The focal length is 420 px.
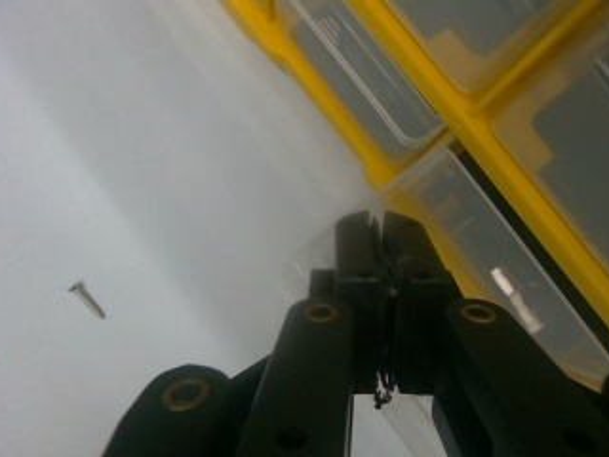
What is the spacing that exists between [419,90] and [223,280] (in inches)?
6.15

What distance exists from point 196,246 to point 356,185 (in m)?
0.104

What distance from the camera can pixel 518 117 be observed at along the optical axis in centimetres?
13.4

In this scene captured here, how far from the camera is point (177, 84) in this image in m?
0.262

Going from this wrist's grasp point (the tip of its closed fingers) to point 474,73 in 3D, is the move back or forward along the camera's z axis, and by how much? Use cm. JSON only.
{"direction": "forward", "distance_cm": 2.0}

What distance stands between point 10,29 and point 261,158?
17.1 cm

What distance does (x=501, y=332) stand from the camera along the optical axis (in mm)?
66

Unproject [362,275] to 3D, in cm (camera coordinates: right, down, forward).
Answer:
(1.2, 0.9, 8.1)

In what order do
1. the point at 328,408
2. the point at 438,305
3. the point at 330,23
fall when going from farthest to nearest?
the point at 330,23 > the point at 438,305 > the point at 328,408

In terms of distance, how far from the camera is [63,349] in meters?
0.240

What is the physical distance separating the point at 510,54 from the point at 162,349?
0.224m

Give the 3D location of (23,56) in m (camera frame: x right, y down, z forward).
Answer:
(-0.169, -0.104, 0.261)

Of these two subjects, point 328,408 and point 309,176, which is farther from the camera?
point 309,176

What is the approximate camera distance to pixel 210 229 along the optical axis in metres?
0.251

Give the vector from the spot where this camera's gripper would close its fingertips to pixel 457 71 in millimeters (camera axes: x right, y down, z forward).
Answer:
(34, -59, 22)

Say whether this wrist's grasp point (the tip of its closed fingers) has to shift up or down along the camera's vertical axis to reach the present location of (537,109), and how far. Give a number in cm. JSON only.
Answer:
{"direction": "up", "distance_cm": 4.6}

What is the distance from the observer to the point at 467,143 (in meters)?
0.145

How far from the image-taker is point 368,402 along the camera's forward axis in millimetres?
240

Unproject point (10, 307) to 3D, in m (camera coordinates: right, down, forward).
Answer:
(-0.163, 0.044, 0.242)

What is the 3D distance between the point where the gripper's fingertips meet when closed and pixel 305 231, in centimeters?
14.3

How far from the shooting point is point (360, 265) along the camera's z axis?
0.275 ft

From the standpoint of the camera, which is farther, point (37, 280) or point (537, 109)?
point (37, 280)

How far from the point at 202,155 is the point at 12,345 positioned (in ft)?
0.488

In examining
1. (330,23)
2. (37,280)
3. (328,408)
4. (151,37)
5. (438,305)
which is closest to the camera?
(328,408)

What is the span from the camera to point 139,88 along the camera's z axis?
0.261 meters

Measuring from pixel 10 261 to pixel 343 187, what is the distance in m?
0.196

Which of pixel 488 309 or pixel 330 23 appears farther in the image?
pixel 330 23
